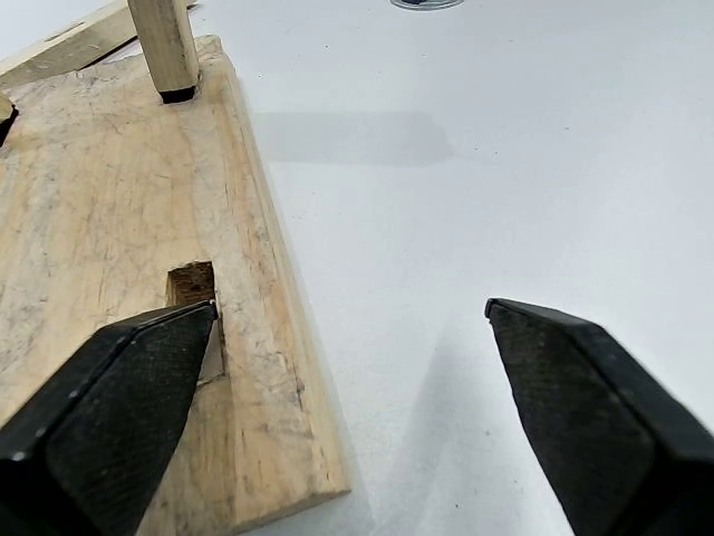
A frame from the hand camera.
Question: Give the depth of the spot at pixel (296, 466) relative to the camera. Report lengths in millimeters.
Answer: approximately 83 millimeters

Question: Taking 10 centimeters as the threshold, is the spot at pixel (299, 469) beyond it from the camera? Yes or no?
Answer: no

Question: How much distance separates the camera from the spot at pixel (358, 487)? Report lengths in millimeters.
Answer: approximately 92 millimeters

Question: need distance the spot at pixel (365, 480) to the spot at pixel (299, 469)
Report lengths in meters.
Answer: approximately 0.021 meters

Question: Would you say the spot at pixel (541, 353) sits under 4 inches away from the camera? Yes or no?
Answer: yes

